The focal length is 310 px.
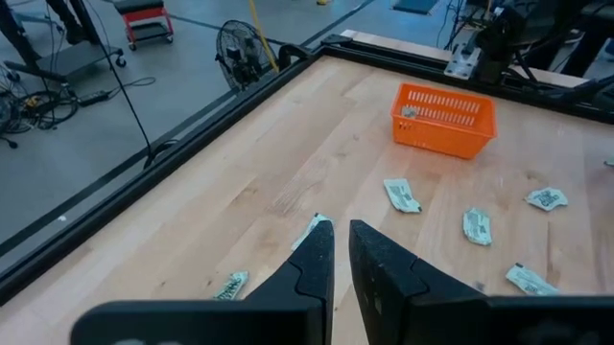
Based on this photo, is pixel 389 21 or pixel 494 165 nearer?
pixel 494 165

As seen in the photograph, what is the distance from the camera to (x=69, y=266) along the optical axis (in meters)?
0.35

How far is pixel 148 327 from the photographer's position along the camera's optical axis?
0.04 meters

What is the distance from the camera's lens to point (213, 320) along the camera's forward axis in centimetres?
3.5

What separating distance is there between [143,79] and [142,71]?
0.14 metres

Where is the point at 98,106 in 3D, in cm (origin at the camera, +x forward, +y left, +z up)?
(214.8, 147.4, 47.7)

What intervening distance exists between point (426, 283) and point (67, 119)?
2592 mm

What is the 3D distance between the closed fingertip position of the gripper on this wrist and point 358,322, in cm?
23.8

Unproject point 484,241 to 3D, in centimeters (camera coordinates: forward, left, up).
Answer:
(37.3, -21.2, -8.1)

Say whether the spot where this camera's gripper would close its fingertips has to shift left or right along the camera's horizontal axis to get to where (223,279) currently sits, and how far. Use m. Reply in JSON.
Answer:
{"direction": "left", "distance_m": 0.105}

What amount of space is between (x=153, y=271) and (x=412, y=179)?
35.5 centimetres

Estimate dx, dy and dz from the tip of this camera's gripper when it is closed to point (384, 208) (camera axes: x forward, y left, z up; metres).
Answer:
(0.304, -0.089, -0.025)

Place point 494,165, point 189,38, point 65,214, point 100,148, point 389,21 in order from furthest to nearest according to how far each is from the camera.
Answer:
1. point 389,21
2. point 189,38
3. point 100,148
4. point 65,214
5. point 494,165

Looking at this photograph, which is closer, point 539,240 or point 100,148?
point 539,240

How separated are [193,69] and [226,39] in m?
0.93

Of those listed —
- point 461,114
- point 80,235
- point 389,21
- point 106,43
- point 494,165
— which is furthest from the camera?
point 389,21

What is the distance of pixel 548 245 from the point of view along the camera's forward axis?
37.2cm

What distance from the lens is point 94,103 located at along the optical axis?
85.77 inches

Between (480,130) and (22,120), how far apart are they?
2.65 metres

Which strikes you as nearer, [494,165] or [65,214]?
[494,165]

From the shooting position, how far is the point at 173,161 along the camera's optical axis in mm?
454

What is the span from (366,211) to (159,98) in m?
2.25

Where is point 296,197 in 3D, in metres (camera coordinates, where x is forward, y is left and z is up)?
(0.425, 0.017, -0.031)

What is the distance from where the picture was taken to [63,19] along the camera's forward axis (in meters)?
2.40

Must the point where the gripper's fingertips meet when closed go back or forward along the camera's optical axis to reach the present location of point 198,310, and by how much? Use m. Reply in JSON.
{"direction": "back", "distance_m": 0.075}

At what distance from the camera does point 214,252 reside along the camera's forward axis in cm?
36.2

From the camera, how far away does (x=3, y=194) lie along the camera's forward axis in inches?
61.38
